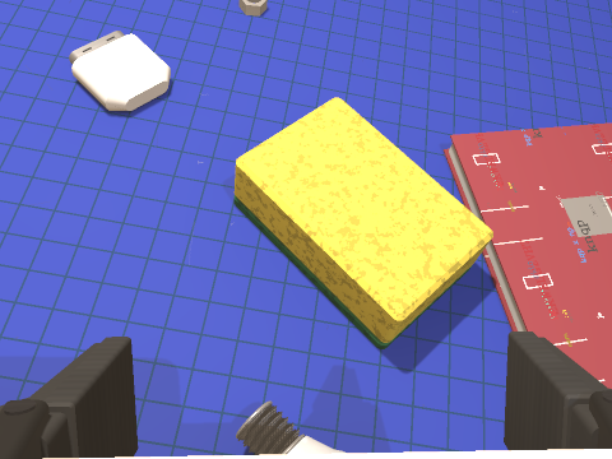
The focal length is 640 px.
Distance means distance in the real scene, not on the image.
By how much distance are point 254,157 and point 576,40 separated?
0.226m

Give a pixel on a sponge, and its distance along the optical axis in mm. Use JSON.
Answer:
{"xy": [358, 218], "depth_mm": 244}

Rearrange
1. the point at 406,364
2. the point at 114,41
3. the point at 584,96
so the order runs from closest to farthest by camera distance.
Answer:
the point at 406,364 → the point at 114,41 → the point at 584,96

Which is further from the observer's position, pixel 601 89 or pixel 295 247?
pixel 601 89

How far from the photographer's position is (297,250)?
254 millimetres

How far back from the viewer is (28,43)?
310 millimetres

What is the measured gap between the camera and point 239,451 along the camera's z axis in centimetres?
22.4

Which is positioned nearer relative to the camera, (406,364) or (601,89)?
(406,364)

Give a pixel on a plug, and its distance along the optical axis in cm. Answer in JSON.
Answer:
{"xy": [120, 72], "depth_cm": 29.2}

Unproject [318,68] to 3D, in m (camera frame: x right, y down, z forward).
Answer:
(0.006, -0.082, 0.326)

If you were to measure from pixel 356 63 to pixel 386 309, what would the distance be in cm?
15.6

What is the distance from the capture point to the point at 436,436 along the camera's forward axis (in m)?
0.235

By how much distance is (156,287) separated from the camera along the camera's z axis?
0.252m

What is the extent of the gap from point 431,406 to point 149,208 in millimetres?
139

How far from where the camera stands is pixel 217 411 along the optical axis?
23.0 cm

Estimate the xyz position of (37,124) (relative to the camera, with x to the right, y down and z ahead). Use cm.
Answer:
(-11.8, -4.6, 28.6)

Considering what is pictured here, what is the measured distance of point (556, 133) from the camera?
308mm

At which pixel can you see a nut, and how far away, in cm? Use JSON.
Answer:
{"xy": [253, 7], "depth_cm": 33.5}

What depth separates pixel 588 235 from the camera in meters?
0.277

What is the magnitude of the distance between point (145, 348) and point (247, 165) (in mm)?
79
